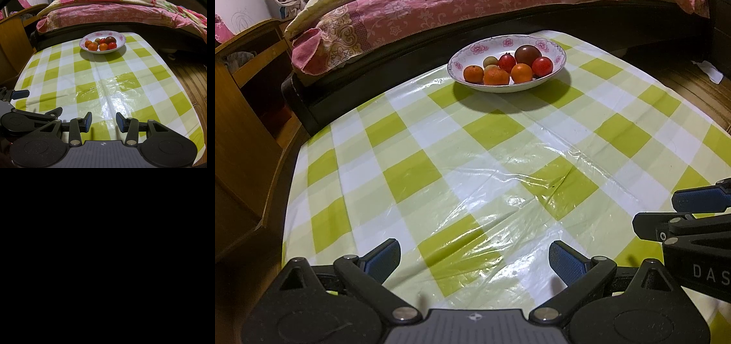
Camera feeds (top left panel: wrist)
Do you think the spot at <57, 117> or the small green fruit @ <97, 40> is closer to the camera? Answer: Looks like the spot at <57, 117>.
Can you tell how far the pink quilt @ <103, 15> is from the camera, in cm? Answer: It's roughly 34.3 centimetres from the lens.
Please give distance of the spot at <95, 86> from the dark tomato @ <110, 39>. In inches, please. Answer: Roughly 7.4 inches in a straight line.
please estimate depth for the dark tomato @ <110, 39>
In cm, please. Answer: It's about 30.7 centimetres away.
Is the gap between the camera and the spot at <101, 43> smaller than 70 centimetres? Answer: Yep
